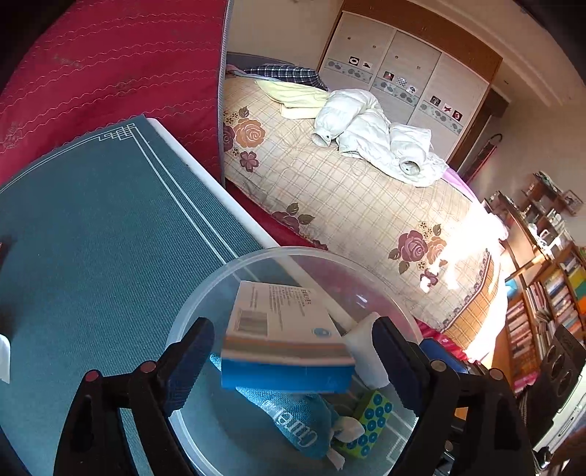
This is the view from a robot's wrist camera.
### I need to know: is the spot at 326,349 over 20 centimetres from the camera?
nope

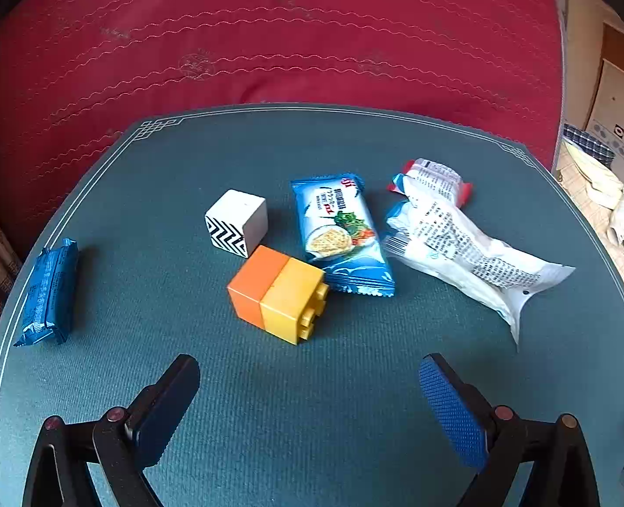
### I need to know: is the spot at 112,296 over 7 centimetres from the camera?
yep

